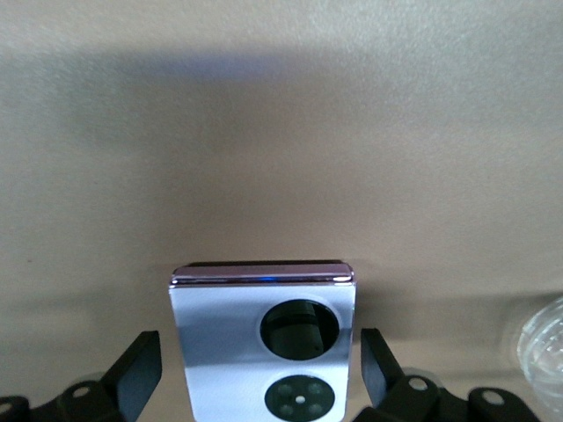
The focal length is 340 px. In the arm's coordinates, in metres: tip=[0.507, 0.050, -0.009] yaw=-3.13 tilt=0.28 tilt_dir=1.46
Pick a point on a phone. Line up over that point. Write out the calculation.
Phone: at (219, 334)
Going straight down, the gripper lands at: (261, 336)
Error right in the image ≈ -0.015 m
Error up in the image ≈ 0.020 m
Image right, in the arm's axes = (cos(yaw), sin(yaw)) = (cos(-3.13), sin(-3.13)) = (-1.000, -0.012)
Image up, in the arm's axes = (-sin(yaw), cos(yaw)) = (0.012, -1.000)
Move = error right × image right + error up × image up = -0.015 × (-1.000, -0.012) + 0.020 × (0.012, -1.000) = (0.015, -0.020) m
Goal = tip + move = (0.507, 0.050) + (0.015, -0.020) = (0.522, 0.030) m
Length of the move = √(0.015² + (-0.020)²) = 0.025 m
Lined up before the move (within 0.02 m)? 0.025 ≥ 0.02, so no
